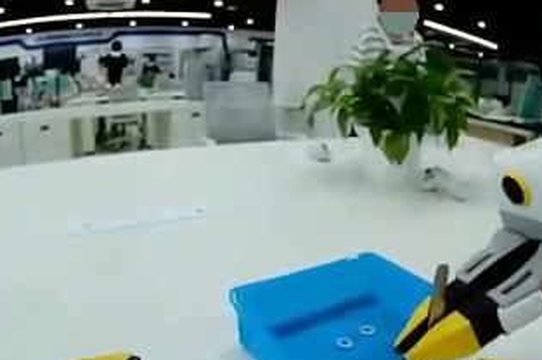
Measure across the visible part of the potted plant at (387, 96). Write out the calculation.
True span: about 26.1 cm
Edge pixels: (375, 57), (410, 166)
Apparent span = sqrt((410 - 375)^2 + (166 - 57)^2) = 114 px
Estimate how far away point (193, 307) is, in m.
0.355
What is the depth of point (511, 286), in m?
0.207
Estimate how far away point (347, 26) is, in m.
3.038
